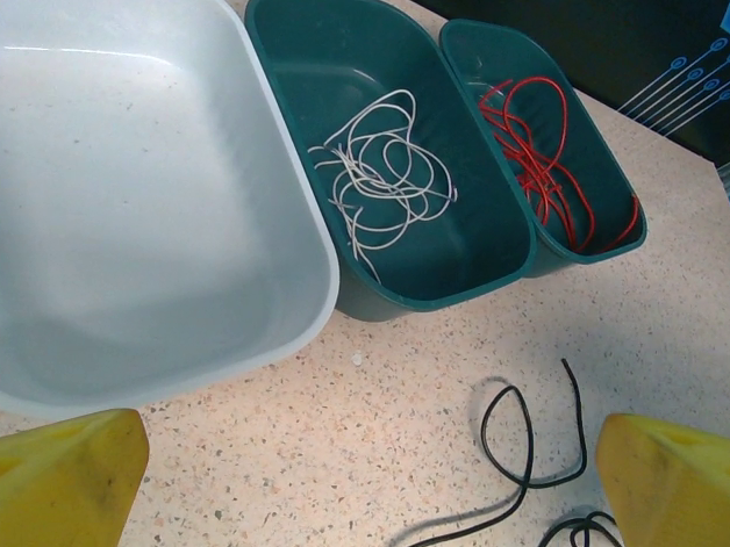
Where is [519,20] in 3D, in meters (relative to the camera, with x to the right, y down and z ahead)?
(0.183, -0.301, 0.531)

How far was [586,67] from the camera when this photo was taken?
1.930 feet

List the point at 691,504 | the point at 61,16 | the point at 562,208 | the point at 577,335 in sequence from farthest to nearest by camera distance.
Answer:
the point at 562,208 > the point at 577,335 > the point at 61,16 > the point at 691,504

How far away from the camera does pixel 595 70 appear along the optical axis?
23.31 inches

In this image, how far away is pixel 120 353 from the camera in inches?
9.00

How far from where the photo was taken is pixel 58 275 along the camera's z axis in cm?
22.9

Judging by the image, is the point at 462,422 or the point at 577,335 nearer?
the point at 462,422

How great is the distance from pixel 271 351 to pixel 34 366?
0.112 m

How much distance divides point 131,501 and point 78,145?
0.240 metres

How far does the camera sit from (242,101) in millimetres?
279

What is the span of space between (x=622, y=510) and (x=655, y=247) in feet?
1.780

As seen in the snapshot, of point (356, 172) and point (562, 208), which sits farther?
point (562, 208)

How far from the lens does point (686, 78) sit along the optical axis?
23.77 inches

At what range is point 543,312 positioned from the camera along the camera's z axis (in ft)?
1.294

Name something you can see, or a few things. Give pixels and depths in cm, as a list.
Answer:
- end tub (474, 52): 44.4 cm
- mid tub (300, 74): 36.5 cm
- white tub (133, 202): 26.3 cm

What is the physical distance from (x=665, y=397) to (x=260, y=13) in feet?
1.567

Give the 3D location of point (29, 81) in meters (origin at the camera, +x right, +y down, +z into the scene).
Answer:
(-0.196, -0.112, 0.261)

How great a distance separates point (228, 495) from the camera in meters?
0.228
